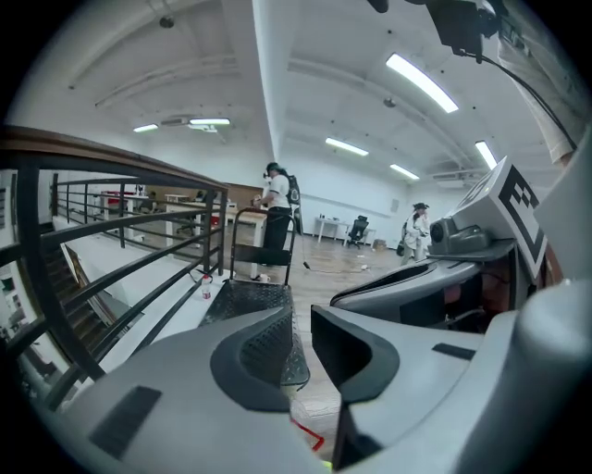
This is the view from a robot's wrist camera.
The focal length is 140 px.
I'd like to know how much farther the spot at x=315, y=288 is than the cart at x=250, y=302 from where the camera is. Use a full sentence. The distance from the camera to the spot at x=315, y=288 minus the distance to the cart at x=250, y=302 comes out to 2.4 feet.
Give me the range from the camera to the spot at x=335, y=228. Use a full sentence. Seen from the camera, the spot at x=335, y=228 lies at a depth of 17.3 feet.
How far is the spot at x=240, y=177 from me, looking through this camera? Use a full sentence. The estimated depth of the spot at x=240, y=177 from the camera is 14.3 feet.
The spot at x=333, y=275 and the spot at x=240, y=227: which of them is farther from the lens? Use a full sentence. When the spot at x=333, y=275 and the spot at x=240, y=227 are compared by camera distance, the farther is the spot at x=240, y=227.
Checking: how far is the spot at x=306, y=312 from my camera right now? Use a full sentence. The image puts the spot at x=306, y=312 at a depth of 3.9 feet.
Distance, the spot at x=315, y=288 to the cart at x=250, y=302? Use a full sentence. The distance of the spot at x=315, y=288 from the cart at x=250, y=302 is about 3.0 feet.
